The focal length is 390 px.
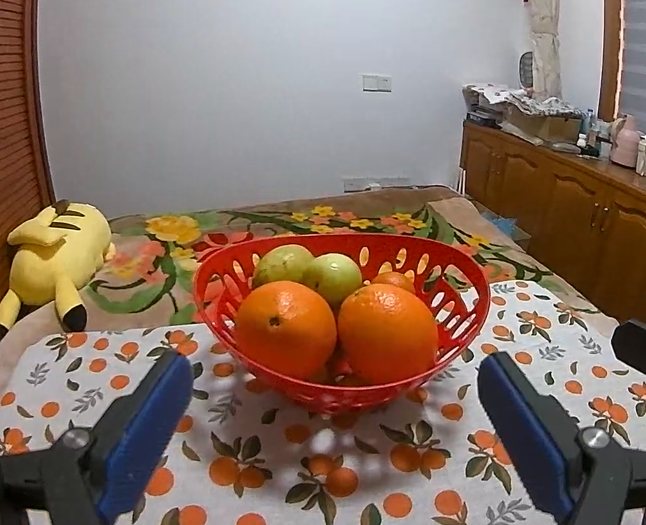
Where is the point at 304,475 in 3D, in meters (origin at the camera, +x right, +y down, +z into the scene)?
(-0.015, 0.162, 0.267)

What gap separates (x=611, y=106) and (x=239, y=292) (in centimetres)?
212.7

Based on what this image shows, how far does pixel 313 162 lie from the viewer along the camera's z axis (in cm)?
221.1

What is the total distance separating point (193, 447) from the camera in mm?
284

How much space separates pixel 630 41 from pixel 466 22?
1.023 meters

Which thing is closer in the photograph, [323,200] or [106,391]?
[106,391]

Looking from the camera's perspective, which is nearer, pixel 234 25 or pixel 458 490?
pixel 458 490

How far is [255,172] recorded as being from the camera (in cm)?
215.6

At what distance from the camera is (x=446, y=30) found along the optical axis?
6.442ft

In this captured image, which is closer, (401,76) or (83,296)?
(83,296)

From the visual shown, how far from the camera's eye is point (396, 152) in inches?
90.18

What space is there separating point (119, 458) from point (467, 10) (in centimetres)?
259.6

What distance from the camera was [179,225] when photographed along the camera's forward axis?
1.329 meters

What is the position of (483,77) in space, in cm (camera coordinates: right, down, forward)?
(101.7, -117.3, 214.8)

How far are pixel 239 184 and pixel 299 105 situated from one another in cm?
55.7

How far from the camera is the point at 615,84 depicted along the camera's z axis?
4.798ft

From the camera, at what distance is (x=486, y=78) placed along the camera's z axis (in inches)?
84.90
